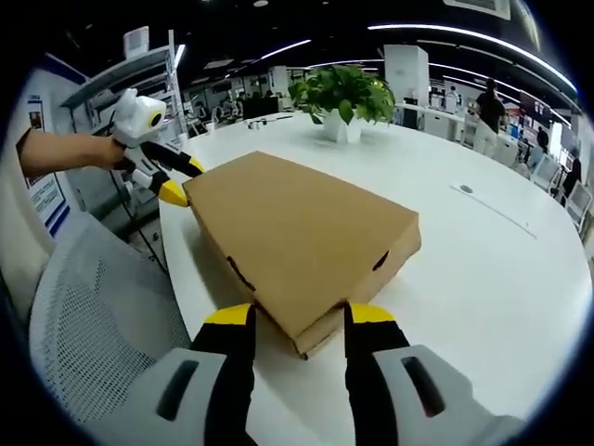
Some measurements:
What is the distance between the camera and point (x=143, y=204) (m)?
1.769
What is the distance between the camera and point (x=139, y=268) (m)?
0.206
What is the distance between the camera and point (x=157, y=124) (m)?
0.207
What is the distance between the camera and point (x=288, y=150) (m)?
0.634
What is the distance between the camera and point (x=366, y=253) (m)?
0.129
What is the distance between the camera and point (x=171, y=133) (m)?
1.656
